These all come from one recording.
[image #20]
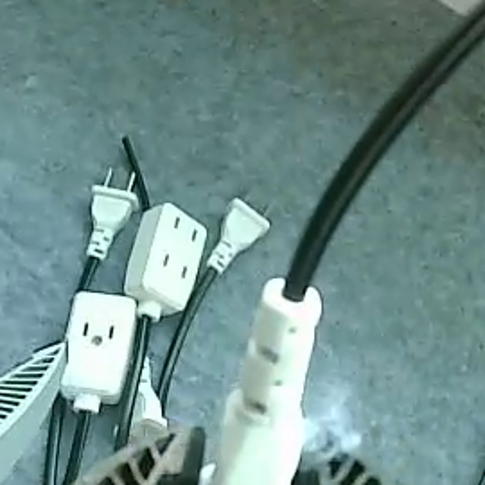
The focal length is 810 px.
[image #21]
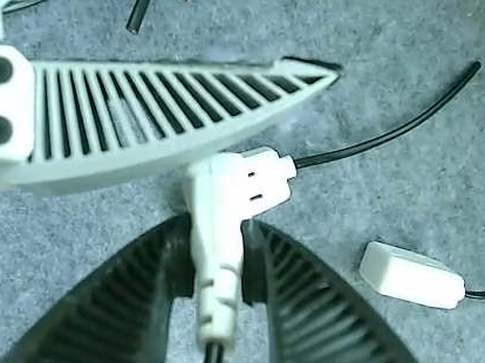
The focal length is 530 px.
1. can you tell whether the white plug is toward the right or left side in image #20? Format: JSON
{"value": "left"}
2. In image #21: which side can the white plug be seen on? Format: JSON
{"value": "right"}
